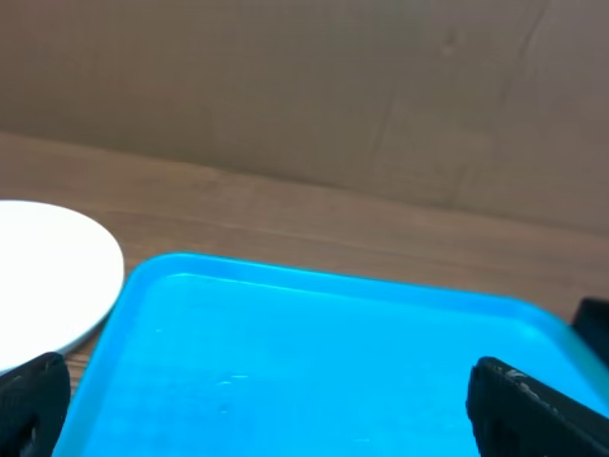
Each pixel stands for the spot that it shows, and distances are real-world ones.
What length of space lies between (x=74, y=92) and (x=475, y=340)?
601mm

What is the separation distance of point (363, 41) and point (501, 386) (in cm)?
51.7

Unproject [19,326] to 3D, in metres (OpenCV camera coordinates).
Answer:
(-0.201, 0.069, 0.272)

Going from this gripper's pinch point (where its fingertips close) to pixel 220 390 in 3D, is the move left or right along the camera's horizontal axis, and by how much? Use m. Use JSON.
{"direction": "left", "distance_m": 0.048}

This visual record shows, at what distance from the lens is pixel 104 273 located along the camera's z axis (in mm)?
320

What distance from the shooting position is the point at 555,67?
0.55 meters

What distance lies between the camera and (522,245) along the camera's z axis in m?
0.58

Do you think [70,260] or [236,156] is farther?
[236,156]

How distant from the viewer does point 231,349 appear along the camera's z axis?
0.31m

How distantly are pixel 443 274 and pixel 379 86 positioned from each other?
0.26 metres

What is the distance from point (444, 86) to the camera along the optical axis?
560 millimetres

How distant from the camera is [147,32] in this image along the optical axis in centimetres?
52.5

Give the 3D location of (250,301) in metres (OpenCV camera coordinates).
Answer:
(-0.048, 0.064, 0.358)

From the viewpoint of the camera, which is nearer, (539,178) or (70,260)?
(70,260)

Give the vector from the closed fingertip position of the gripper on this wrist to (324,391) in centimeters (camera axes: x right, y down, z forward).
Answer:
(2.2, 8.1, 19.8)

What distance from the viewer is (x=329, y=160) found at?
2.018 feet

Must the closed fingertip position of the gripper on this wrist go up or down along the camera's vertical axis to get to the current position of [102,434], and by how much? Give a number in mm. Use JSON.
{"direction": "down", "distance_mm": 87}

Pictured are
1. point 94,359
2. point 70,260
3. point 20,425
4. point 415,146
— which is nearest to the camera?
point 20,425

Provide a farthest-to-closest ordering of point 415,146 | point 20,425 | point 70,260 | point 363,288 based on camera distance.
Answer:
point 415,146 > point 363,288 > point 70,260 > point 20,425

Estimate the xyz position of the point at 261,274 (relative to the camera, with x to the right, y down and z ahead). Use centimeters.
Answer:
(-4.0, 4.3, 38.1)

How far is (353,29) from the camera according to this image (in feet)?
1.71

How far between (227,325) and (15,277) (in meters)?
0.18

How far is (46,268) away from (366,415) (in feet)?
0.91

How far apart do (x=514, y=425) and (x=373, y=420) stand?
0.719 ft

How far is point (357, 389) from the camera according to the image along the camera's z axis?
30.2 centimetres

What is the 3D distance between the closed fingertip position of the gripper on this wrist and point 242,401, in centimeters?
19.6
